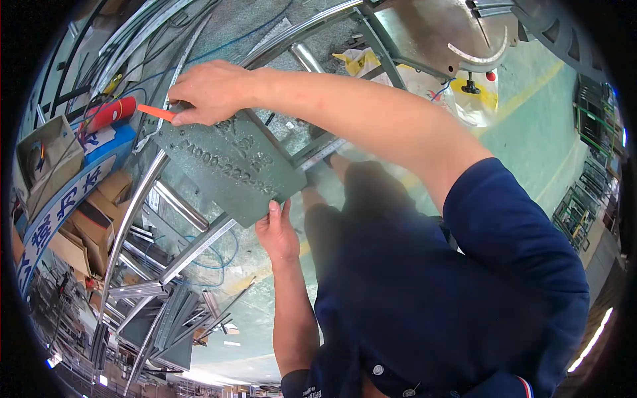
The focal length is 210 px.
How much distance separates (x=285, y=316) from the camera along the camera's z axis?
36.9cm

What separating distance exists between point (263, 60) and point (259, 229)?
13.19 inches

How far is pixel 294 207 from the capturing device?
1.380 metres

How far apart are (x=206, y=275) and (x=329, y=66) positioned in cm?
185.1

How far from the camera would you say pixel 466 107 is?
664mm

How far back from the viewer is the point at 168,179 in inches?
41.63

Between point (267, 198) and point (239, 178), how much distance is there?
6.7 centimetres

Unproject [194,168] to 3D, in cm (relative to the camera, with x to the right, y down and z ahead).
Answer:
(-23.5, -7.4, 31.7)

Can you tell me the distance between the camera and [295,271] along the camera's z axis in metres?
0.401

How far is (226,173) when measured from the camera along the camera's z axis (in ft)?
1.106

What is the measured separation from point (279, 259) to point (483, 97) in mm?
1011

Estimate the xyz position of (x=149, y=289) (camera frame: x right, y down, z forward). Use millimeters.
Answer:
(-701, 330, 557)

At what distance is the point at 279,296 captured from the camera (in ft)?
1.272

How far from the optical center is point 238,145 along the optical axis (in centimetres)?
31.4

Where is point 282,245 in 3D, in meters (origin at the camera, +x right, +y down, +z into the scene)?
(-0.077, 0.072, 0.387)

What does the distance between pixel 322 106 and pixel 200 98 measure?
0.162 metres

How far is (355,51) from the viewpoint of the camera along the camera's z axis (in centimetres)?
83.7
